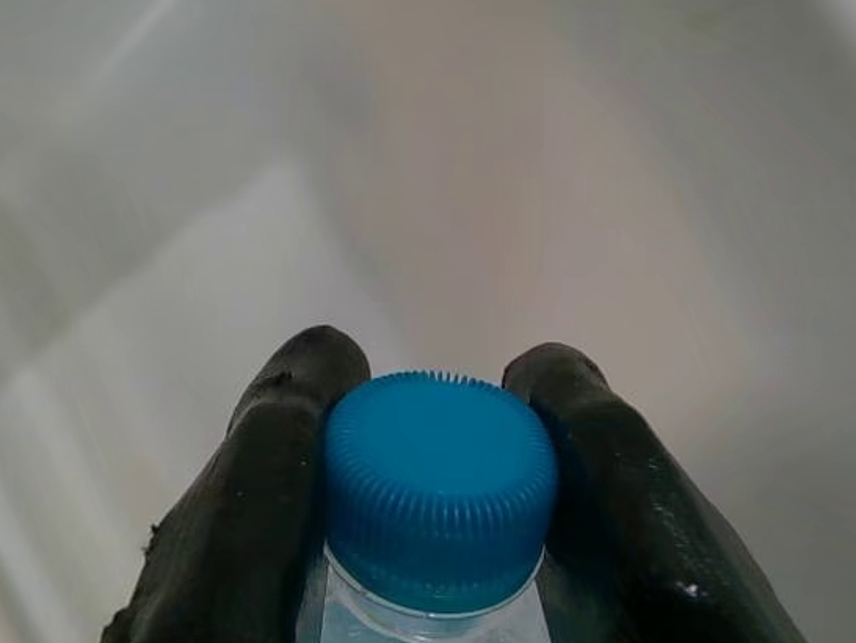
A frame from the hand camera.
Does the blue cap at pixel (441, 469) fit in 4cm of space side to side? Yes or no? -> Yes.
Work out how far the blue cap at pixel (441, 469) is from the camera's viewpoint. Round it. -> Around 7cm.
